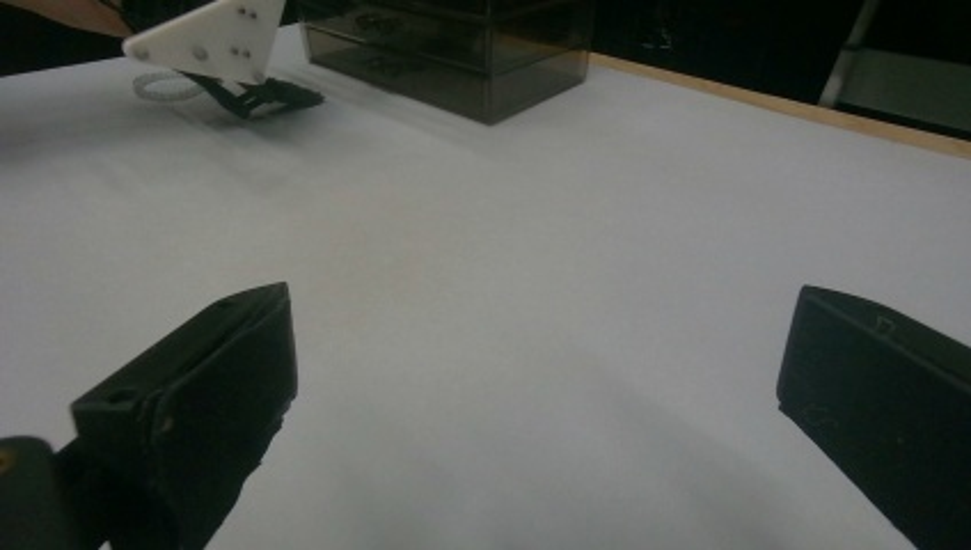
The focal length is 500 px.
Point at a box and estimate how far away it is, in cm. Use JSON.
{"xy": [477, 56], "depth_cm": 34.0}
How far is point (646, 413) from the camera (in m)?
0.173
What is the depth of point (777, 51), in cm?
112.2
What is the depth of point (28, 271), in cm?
23.3
